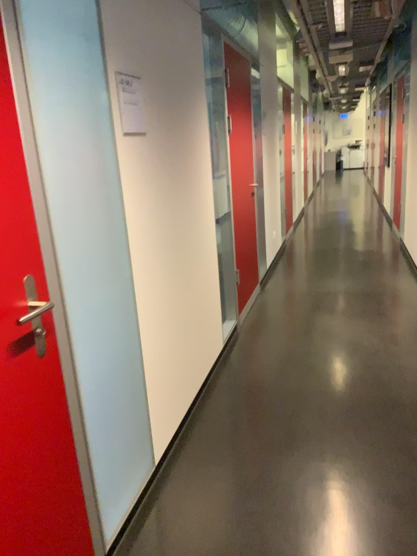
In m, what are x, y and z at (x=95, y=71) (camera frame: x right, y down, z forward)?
(-0.38, -0.68, 1.59)

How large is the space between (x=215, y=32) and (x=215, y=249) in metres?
1.49

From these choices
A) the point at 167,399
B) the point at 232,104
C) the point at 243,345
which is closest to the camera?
the point at 167,399

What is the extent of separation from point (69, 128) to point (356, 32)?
380 cm

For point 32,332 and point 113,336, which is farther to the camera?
point 113,336

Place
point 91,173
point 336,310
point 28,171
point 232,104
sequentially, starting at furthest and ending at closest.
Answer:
point 336,310 → point 232,104 → point 91,173 → point 28,171

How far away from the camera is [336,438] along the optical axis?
2.26m

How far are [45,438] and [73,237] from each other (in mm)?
595

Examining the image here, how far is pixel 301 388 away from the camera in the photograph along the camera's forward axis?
2.73 m

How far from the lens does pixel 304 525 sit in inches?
69.7

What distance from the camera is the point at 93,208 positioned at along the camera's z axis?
1.57m

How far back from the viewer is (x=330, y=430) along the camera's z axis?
7.65ft

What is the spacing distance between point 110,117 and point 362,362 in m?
2.20

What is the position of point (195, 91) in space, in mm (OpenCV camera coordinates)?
(-67, -999, 2572)

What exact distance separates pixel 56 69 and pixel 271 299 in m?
3.31

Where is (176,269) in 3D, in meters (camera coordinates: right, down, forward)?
(-0.16, -0.01, 2.32)

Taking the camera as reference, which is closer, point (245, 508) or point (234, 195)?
point (245, 508)

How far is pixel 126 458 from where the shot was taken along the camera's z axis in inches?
70.3

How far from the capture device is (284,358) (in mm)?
3146

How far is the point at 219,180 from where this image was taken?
3434 millimetres

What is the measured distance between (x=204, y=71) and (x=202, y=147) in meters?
0.62

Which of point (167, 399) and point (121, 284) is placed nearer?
point (121, 284)

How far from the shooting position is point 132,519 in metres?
1.84
